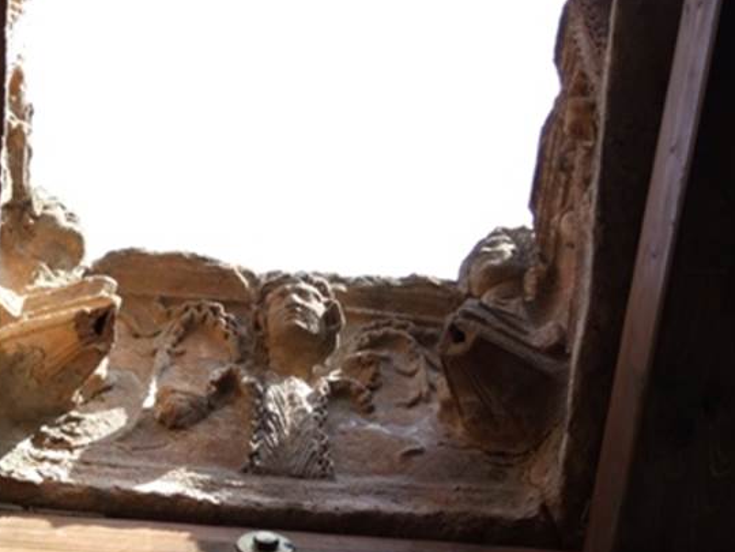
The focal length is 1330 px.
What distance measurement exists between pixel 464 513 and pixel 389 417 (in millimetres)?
303

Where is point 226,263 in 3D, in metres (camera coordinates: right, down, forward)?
(-0.24, -0.02, 2.28)

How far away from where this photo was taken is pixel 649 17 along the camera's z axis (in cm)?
161

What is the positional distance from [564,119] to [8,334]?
0.84 m

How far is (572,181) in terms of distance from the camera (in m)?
1.90

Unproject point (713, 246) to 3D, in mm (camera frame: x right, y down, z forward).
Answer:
(374, -31, 1480)

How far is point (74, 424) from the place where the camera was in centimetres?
194

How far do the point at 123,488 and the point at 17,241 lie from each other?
0.44 meters

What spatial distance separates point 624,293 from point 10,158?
87cm

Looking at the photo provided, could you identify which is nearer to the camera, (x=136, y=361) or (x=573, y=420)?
(x=573, y=420)

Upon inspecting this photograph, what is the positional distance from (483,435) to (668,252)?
53 cm

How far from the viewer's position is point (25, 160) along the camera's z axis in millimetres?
1907

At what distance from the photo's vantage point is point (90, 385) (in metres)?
2.02

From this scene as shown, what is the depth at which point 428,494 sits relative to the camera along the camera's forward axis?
1882mm

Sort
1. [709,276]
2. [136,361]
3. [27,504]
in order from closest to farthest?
[709,276], [27,504], [136,361]

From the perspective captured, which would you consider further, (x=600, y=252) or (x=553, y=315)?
(x=553, y=315)

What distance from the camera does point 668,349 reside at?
59.7 inches

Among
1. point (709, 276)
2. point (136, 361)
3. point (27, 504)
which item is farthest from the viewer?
point (136, 361)

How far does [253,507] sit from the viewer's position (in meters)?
1.80

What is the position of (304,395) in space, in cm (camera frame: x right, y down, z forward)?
(-10, 19, 206)

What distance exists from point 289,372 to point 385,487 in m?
0.30

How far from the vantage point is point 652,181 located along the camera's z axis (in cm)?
162
